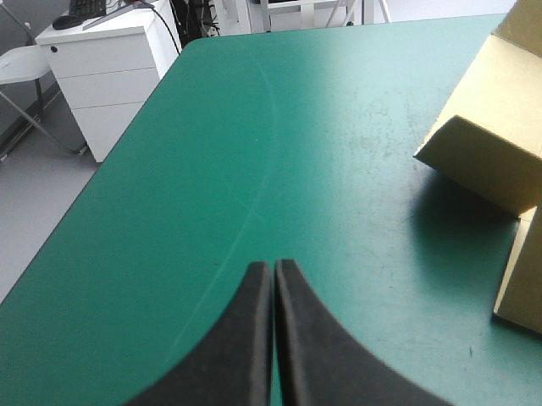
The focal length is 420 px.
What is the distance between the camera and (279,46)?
686 mm

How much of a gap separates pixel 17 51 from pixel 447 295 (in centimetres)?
215.7

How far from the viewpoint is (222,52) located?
0.698 m

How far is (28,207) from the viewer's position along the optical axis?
1770mm

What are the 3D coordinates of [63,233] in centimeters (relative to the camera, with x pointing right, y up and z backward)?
(-19.9, -5.0, -41.2)

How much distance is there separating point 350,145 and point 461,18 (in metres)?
0.381

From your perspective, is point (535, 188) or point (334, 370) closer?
point (334, 370)

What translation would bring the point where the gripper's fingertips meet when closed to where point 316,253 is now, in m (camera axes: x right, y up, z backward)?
(0.039, -0.028, -0.231)

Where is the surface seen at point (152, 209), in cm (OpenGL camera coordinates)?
(-11.5, -2.7, -42.2)

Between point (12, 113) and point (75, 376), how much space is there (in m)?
2.301

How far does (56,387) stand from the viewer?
0.293 m

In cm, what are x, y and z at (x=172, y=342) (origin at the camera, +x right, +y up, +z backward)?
(-6.9, -11.7, -30.6)

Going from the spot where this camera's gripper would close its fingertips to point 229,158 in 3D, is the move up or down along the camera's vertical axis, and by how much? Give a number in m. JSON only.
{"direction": "up", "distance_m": 0.058}

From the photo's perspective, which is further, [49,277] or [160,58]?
[160,58]

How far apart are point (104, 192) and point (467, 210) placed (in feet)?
1.177

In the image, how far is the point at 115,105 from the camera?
1682 mm

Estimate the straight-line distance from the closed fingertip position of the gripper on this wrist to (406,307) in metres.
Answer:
0.216

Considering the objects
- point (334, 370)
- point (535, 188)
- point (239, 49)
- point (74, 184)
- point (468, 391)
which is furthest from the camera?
point (74, 184)

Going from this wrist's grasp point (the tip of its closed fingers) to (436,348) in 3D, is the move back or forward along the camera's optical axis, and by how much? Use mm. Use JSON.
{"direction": "forward", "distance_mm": 158}

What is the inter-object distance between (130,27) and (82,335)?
1.364 metres

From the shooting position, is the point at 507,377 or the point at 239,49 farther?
the point at 239,49

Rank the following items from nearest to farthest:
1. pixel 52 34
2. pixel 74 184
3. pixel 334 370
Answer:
pixel 334 370 → pixel 52 34 → pixel 74 184

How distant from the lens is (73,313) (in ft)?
1.110

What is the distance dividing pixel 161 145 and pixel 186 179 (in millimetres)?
82

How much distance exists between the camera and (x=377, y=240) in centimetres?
35.3

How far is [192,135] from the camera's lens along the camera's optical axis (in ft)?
1.692

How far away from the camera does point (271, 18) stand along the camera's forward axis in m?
2.842
